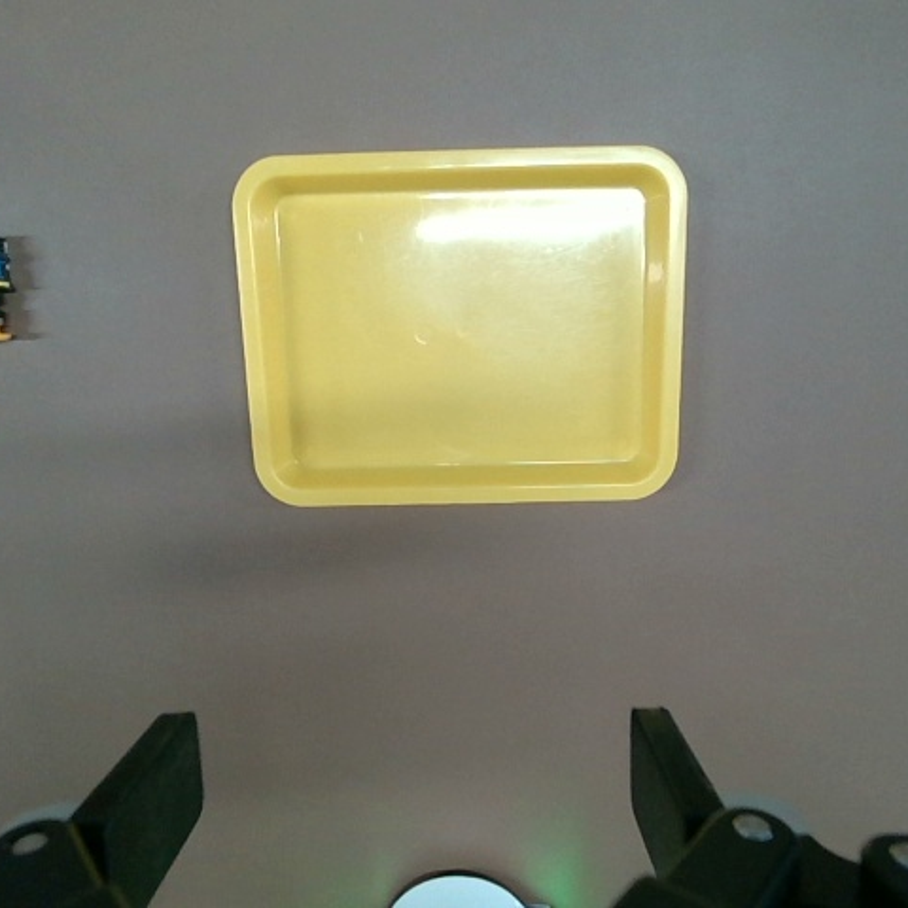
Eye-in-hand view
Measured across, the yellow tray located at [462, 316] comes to 32.7 cm.
